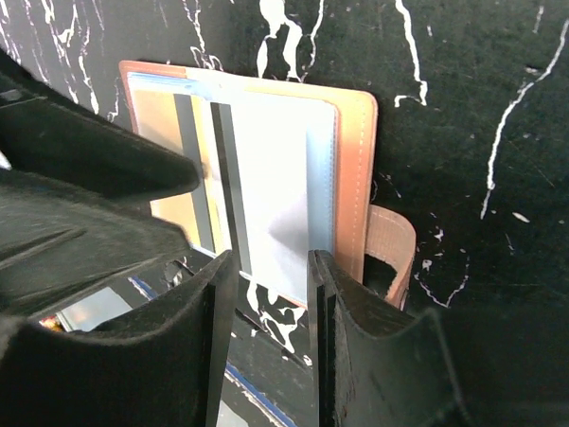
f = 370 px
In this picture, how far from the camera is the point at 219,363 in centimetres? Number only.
10.9

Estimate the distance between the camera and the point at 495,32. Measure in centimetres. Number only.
9.2

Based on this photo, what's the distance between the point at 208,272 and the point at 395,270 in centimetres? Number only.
6.9

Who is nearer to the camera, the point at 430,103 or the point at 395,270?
point at 430,103

